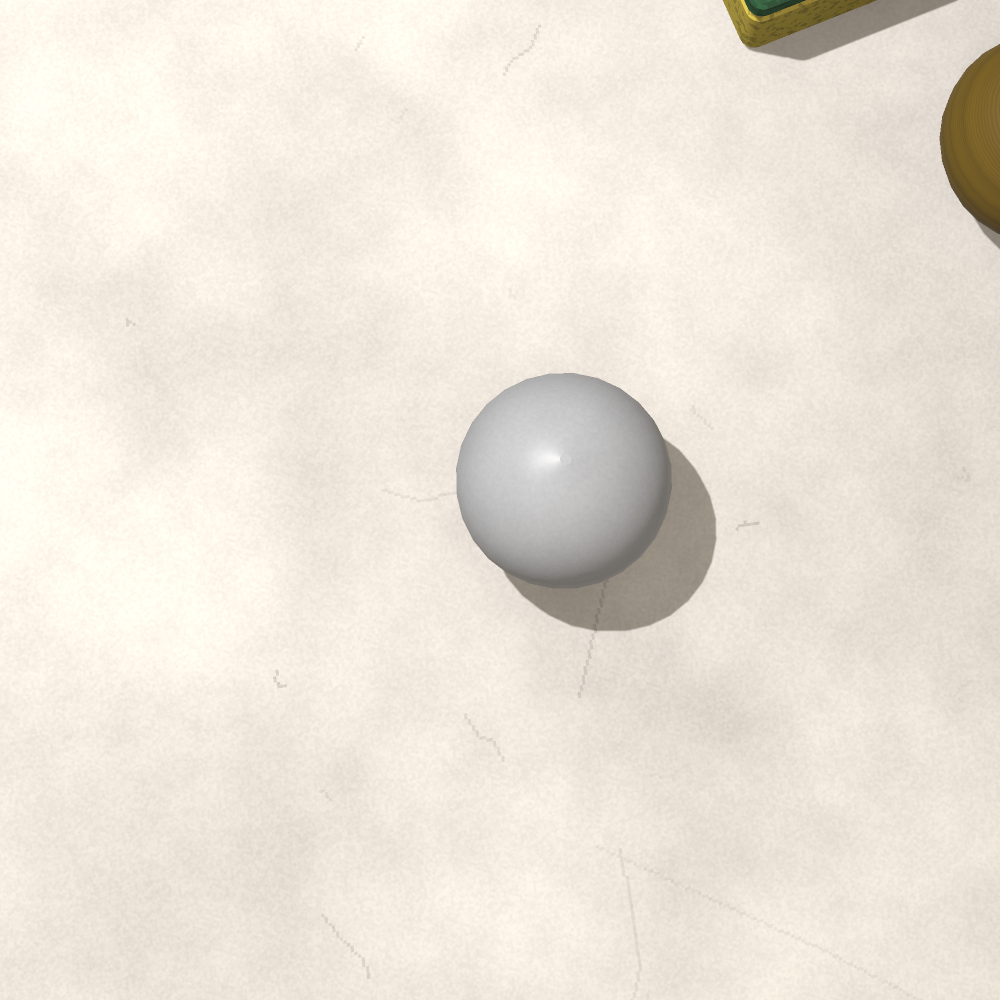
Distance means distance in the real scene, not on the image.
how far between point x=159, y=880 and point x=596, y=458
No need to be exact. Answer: about 5 in
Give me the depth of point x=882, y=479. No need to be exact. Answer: about 23 in
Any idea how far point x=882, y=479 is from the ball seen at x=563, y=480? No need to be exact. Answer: about 3 in
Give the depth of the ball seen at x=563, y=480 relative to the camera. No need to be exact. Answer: about 21 in
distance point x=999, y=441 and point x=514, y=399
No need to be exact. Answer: about 4 in
